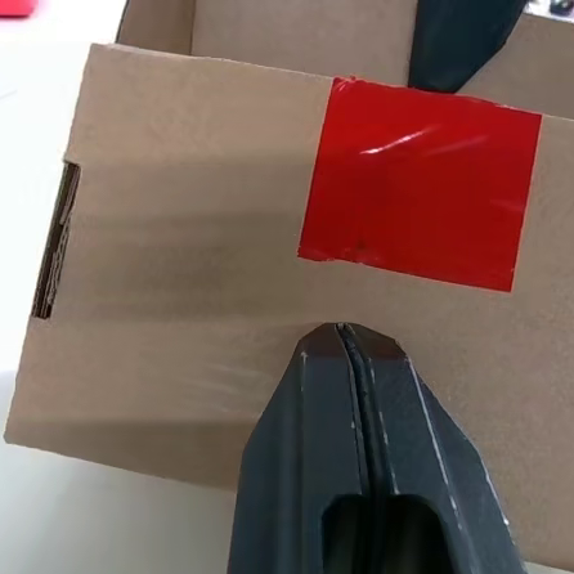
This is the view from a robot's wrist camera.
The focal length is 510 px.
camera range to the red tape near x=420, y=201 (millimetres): 99
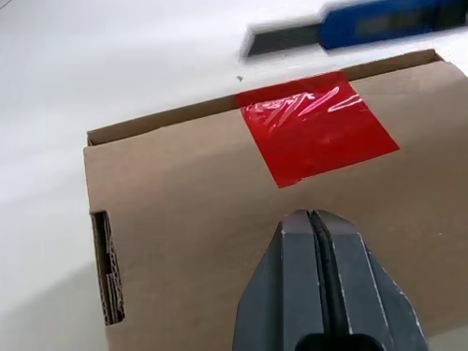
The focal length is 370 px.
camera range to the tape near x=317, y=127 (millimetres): 138
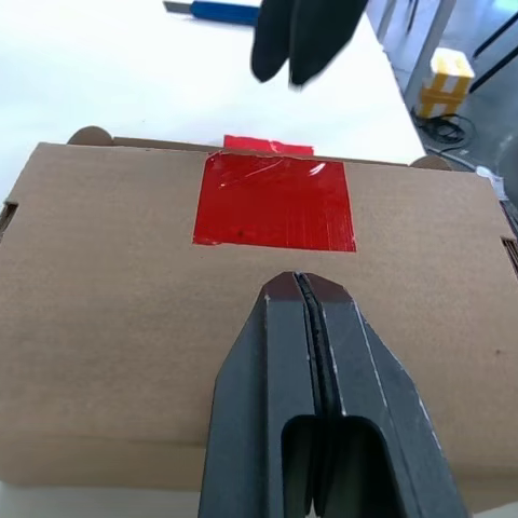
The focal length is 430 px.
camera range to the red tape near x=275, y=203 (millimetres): 128
